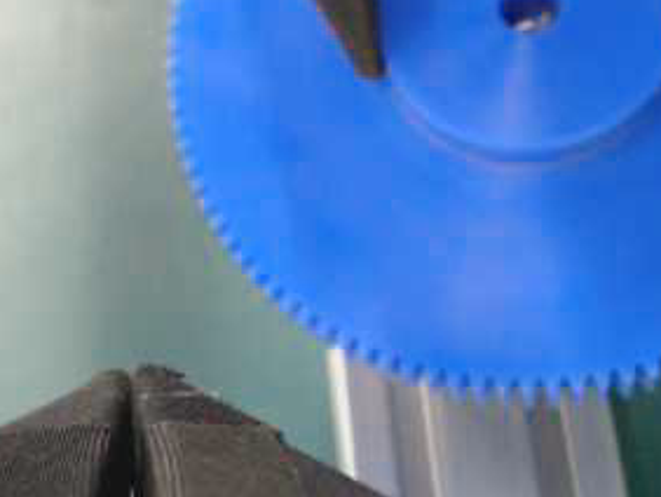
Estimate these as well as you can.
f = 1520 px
[INFO] the surface at (153, 130) camera distance (centimeters): 39.0
[INFO] the surface at (36, 223) camera distance (centimeters): 37.5
[INFO] the surface at (446, 453) camera distance (centimeters): 32.6
